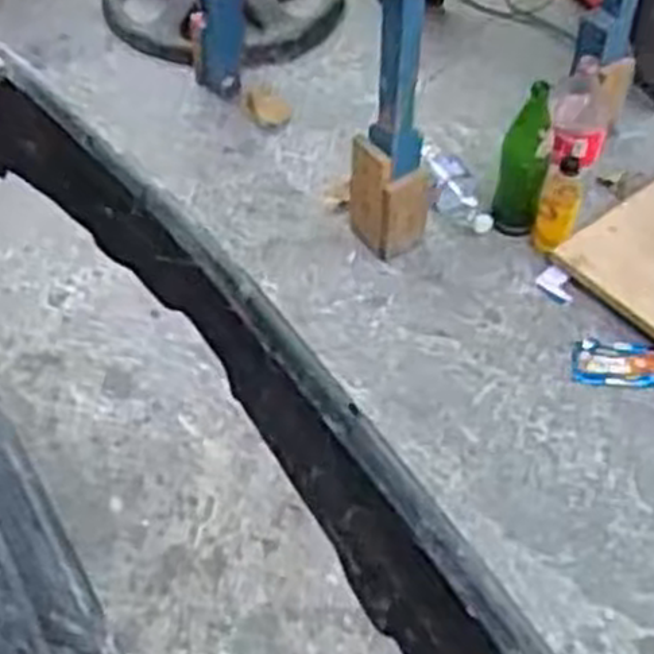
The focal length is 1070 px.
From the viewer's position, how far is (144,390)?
1575 millimetres

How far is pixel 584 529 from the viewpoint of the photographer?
1.459 metres

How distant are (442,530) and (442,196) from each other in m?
1.251

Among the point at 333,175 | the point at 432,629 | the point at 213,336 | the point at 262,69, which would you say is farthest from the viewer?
the point at 262,69

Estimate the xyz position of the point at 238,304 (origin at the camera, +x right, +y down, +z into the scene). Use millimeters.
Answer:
(-57, -15, 694)

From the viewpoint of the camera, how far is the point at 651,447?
1521 mm

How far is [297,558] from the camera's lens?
4.640ft

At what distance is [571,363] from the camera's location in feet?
5.295

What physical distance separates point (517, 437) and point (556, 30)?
3.186 ft

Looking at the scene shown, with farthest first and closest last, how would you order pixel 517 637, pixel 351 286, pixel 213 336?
pixel 351 286 → pixel 213 336 → pixel 517 637

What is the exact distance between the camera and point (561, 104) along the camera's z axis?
167.5cm

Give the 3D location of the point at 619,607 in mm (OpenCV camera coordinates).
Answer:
(364, 345, 1394)

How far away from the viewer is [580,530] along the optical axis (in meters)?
1.459

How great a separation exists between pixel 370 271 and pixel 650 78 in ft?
2.288

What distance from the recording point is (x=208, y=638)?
4.453 feet

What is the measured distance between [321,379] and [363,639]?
0.785 m

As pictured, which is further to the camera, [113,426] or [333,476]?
[113,426]

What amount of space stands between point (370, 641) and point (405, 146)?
2.251 feet

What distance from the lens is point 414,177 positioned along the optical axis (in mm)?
1641

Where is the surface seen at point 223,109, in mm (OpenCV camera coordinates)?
(-191, -400, 1947)

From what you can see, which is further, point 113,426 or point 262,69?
point 262,69

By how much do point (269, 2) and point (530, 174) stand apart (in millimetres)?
859

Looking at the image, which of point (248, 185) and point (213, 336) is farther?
point (248, 185)
